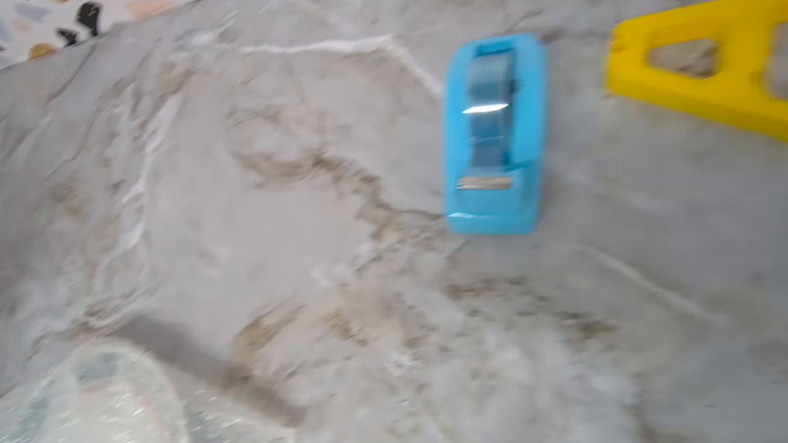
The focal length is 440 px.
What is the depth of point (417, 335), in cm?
25.2
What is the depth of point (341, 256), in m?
0.29
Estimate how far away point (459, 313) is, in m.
0.25
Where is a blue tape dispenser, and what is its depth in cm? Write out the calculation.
Pixel: (495, 87)
Endpoints: (496, 38), (496, 233)
Span in the image = 233 − 38 = 195 px
Physical span ≈ 10.3 cm
Distance = focal length × physical span / span in the image = 440 × 10.3 / 195 = 23.2 cm
